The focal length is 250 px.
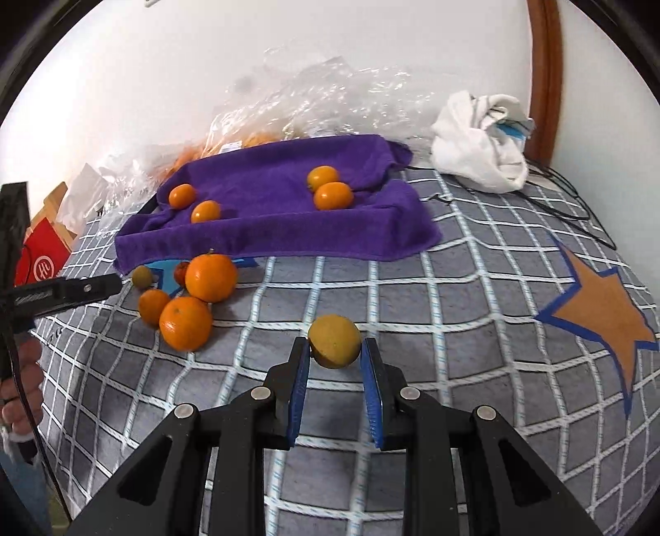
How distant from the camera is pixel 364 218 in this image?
186 mm

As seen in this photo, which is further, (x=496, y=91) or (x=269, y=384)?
(x=496, y=91)

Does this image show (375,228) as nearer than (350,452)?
No

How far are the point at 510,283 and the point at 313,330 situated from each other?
15.3 cm

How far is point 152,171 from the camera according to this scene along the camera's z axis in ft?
1.16

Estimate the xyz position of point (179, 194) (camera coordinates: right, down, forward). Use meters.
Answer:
(-0.215, -0.118, 0.286)

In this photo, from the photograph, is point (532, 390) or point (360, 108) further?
point (360, 108)

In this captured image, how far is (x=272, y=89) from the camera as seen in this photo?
14.65 inches

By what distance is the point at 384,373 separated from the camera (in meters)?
0.09

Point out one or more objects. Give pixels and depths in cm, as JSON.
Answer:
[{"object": "grid-patterned grey bedspread", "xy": [474, 289], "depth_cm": 16.2}, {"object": "dull yellow-orange round fruit", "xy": [333, 346], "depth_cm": 10.9}]

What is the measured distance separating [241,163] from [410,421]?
15.73 inches

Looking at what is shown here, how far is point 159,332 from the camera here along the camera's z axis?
171 mm

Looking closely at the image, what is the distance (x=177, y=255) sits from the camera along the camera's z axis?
0.738 ft

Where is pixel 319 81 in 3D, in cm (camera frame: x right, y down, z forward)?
(-3.0, -36.9, 36.1)

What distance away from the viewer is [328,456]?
106 millimetres

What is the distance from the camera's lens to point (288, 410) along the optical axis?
0.07 meters

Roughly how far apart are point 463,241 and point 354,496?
0.20 metres

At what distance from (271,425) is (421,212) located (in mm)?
188
